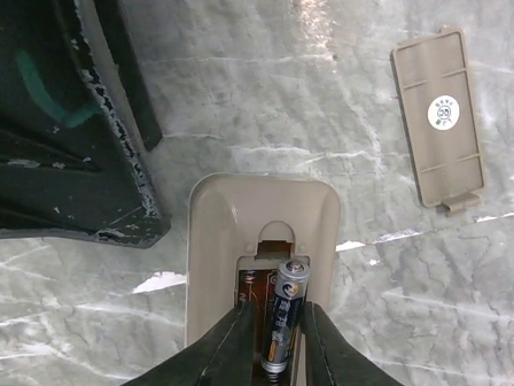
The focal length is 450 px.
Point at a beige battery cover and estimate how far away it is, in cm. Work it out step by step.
Location: (430, 64)
Endpoints: (426, 36), (454, 212)
Size in the image = sqrt((454 - 426)^2 + (212 - 36)^2) = 178 px
Real size ≈ 5.9 cm
Distance = focal length * real size / size in the image = 450 * 5.9 / 178 = 14.9 cm
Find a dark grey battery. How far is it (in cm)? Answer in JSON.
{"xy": [293, 272], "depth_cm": 14.1}
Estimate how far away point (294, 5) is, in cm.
14.2
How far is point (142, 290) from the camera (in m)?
0.17
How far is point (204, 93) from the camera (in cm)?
14.8
